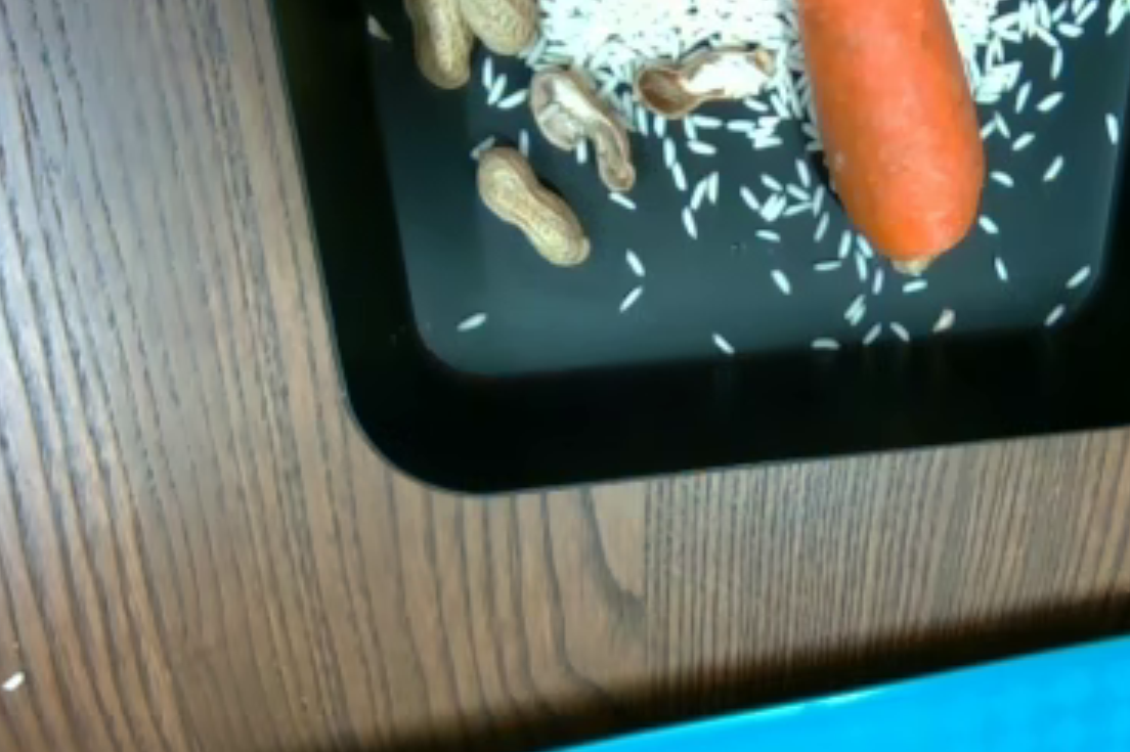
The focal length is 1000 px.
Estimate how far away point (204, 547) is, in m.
0.23
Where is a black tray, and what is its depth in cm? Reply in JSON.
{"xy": [594, 394], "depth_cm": 22.9}
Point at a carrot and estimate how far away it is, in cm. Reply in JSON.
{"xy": [885, 69], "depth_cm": 18.6}
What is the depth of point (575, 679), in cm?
27.2
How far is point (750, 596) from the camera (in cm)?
27.1
